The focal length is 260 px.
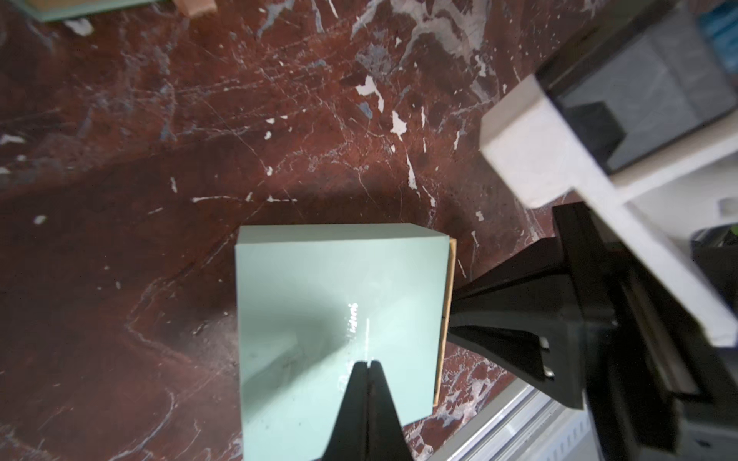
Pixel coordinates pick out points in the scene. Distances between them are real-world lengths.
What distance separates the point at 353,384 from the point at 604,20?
0.115 meters

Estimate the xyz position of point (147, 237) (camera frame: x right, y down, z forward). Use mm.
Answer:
(-90, 3, 106)

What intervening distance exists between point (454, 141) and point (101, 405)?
8.28 inches

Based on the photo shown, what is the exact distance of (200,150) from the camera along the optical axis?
10.8 cm

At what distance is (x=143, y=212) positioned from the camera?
104mm

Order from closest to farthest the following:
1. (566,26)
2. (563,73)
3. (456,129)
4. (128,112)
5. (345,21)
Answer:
1. (563,73)
2. (128,112)
3. (345,21)
4. (456,129)
5. (566,26)

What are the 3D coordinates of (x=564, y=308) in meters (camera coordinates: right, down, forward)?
(0.075, 0.028, 0.098)

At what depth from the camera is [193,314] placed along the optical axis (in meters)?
0.117

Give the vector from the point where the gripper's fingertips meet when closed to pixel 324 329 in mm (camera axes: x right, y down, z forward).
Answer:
(-17, -13, 9)

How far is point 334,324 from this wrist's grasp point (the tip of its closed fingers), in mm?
22

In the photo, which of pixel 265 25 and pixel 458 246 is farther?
pixel 458 246

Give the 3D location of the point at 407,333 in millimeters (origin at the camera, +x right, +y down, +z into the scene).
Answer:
(19, 45, 121)

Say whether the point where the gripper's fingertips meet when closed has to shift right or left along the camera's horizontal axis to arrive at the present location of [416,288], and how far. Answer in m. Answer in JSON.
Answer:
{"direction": "right", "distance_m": 0.022}

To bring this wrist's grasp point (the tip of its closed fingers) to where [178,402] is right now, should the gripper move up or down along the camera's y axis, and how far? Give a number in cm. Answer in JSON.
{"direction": "down", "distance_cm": 2.5}

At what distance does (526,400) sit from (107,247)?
1.038 ft

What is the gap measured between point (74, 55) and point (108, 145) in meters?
0.028

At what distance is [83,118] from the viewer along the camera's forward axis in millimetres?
93

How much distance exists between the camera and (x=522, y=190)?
0.080 m

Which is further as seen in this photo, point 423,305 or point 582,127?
point 423,305

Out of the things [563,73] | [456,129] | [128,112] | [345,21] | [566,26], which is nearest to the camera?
[563,73]

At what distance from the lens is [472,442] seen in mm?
216

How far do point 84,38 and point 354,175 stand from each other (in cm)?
10.8

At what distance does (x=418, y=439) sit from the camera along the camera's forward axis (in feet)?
0.622

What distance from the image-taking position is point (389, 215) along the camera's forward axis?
0.486 ft

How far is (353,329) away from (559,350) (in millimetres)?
86

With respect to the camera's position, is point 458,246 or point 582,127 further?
point 458,246

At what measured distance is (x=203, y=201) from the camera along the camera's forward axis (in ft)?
0.366
